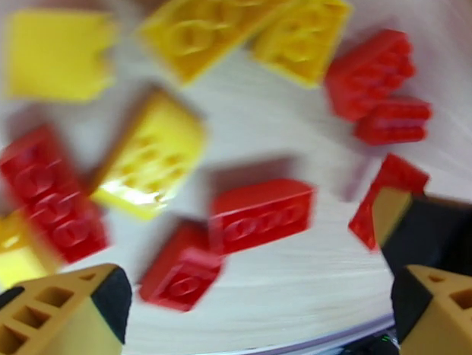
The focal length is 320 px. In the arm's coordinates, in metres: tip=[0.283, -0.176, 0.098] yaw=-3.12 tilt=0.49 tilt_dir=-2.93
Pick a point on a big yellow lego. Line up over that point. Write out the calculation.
Big yellow lego: pixel (216, 14)
Where the gripper would land: (180, 165)
Gap right in the picture ≈ 0.015 m
Gap up in the picture ≈ 0.076 m
Picture right, in the arm's axes = (cos(yaw), sin(yaw)) = (cos(-3.12), sin(-3.12)) = (-1.000, -0.022)
Picture up, in the arm's axes = (-sin(yaw), cos(yaw)) = (0.022, -1.000)
Move = gap right × picture right + gap up × picture up = 0.015 × (-1.000, -0.022) + 0.076 × (0.022, -1.000) = (-0.013, -0.076) m
Goal = tip + move = (0.283, -0.176) + (-0.013, -0.076) = (0.270, -0.252) m
Distance to move = √((-0.013)² + (-0.076)²) = 0.077 m
Already lined up (within 0.02 m)? 0.077 ≥ 0.02, so no
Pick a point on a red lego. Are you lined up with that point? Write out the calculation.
Red lego: pixel (33, 166)
Where the gripper would land: (180, 165)
Gap right in the picture ≈ -0.073 m
Gap up in the picture ≈ 0.024 m
Picture right, in the arm's axes = (cos(yaw), sin(yaw)) = (cos(-3.12), sin(-3.12)) = (-1.000, -0.022)
Picture up, in the arm's axes = (-sin(yaw), cos(yaw)) = (0.022, -1.000)
Move = gap right × picture right + gap up × picture up = -0.073 × (-1.000, -0.022) + 0.024 × (0.022, -1.000) = (0.074, -0.022) m
Goal = tip + move = (0.283, -0.176) + (0.074, -0.022) = (0.357, -0.198) m
Distance to move = √(0.074² + (-0.022)²) = 0.077 m
Lined up (within 0.02 m)? 0.077 ≥ 0.02, so no
